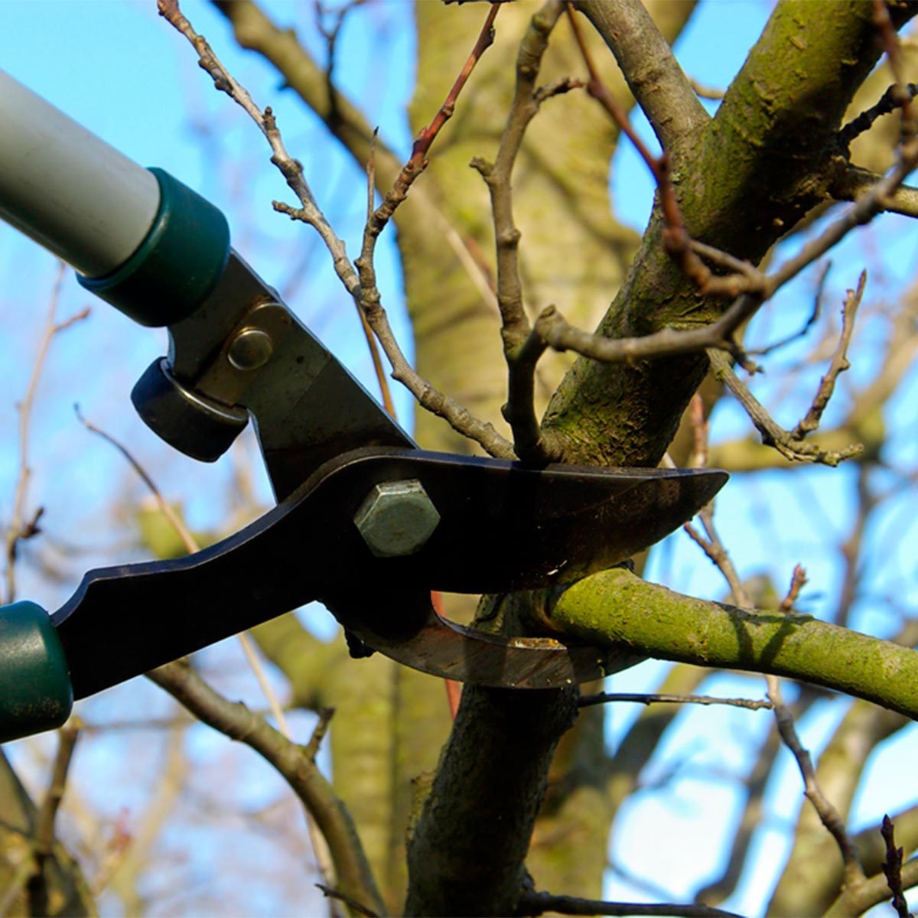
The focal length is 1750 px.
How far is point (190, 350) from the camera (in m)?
0.48
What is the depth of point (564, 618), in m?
0.50
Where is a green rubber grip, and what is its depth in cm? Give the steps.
Pixel: (169, 258)
Endpoints: (130, 317), (209, 202)
Size in pixels = sqrt((209 - 130)^2 + (317 - 202)^2) = 140 px
Real size: about 3.6 cm
Distance from the camera = focal length * real size / size in pixels = 1750 * 3.6 / 140 = 45.0 cm
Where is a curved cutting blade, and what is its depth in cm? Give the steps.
Pixel: (387, 589)
Endpoints: (56, 626), (717, 488)
Size in pixels = sqrt((717 - 56)^2 + (626 - 488)^2) = 675 px
Real size: about 19.2 cm
Distance from the camera = focal length * real size / size in pixels = 1750 * 19.2 / 675 = 49.8 cm
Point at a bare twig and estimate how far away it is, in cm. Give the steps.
Pixel: (781, 708)
Endpoints: (707, 509), (855, 884)
Size in pixels = sqrt((855 - 707)^2 + (884 - 509)^2) = 403 px
Real size: about 14.0 cm
Distance from the camera = focal length * real size / size in pixels = 1750 * 14.0 / 403 = 60.8 cm
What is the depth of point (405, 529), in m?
0.49
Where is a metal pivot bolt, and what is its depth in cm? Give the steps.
Pixel: (396, 518)
Endpoints: (363, 540), (428, 496)
Size in pixels = sqrt((428 - 363)^2 + (540 - 496)^2) = 78 px
Real size: about 2.2 cm
Distance from the camera = focal length * real size / size in pixels = 1750 * 2.2 / 78 = 49.4 cm
